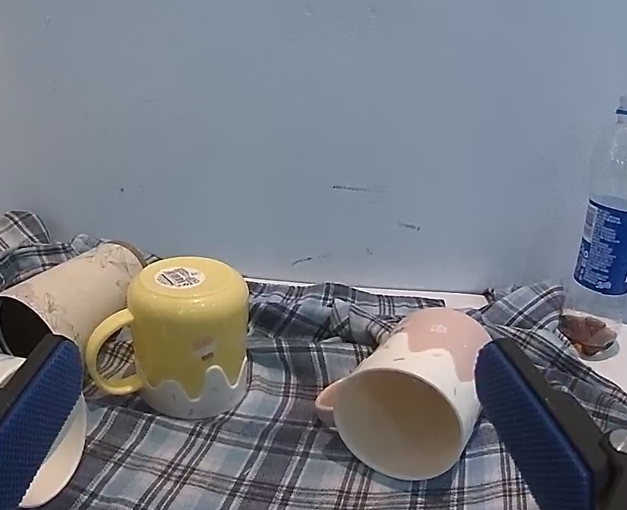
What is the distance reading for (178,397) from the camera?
29.6cm

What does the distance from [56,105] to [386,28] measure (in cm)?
38.4

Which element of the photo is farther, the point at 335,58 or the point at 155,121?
the point at 155,121

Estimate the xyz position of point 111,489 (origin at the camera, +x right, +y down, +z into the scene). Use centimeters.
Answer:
(-11.4, 14.2, 23.2)

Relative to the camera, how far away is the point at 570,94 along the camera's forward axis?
43.4cm

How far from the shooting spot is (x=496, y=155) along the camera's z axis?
18.32 inches

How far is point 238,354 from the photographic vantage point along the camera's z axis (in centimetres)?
31.2

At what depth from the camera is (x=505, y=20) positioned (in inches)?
16.16

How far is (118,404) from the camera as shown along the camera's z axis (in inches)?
11.85

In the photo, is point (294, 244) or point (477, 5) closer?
point (477, 5)

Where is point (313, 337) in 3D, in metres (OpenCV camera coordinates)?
(0.000, 0.071, 0.397)

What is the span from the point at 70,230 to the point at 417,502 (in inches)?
19.26

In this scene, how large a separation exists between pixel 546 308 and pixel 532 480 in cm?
36.9

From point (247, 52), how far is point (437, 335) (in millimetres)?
335

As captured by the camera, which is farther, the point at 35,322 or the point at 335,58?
the point at 335,58

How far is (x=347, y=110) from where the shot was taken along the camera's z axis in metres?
0.457

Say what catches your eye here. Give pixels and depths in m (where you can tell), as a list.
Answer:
- pink-and-cream mug [411,398]: 0.248 m
- water bottle [612,220]
- yellow mug [191,335]: 0.281 m

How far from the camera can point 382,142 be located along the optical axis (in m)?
0.468
